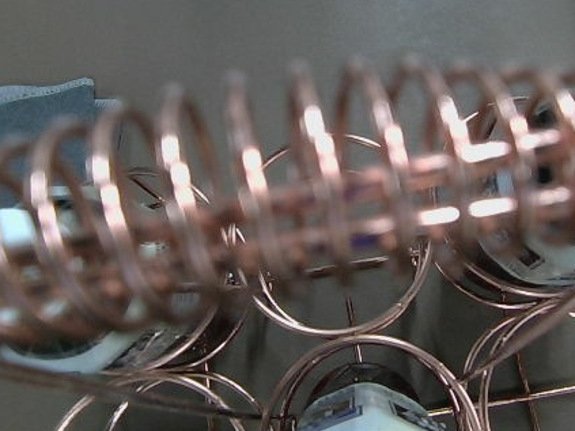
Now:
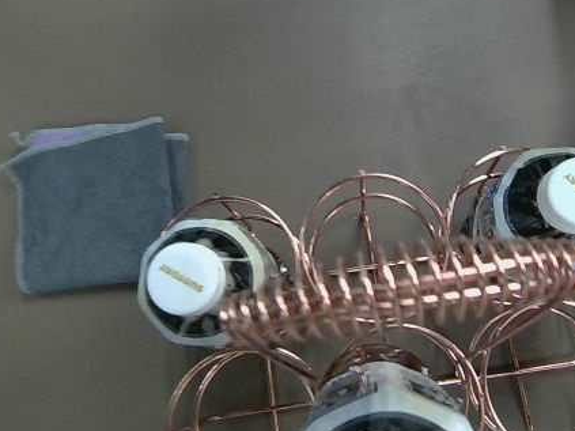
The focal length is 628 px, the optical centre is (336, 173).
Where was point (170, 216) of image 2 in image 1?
hidden
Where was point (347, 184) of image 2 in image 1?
hidden
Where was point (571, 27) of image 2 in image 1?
out of view
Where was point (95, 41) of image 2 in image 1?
out of view
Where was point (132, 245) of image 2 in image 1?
hidden
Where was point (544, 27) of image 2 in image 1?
out of view
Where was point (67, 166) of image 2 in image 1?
out of view
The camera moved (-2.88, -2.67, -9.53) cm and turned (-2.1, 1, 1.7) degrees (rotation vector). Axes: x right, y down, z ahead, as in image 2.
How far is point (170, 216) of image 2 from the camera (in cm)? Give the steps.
Match in image 1: hidden, so can't triangulate
Estimated depth ≈ 47.3 cm
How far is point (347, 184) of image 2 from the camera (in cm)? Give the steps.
Match in image 1: hidden, so can't triangulate
Estimated depth ≈ 48.5 cm
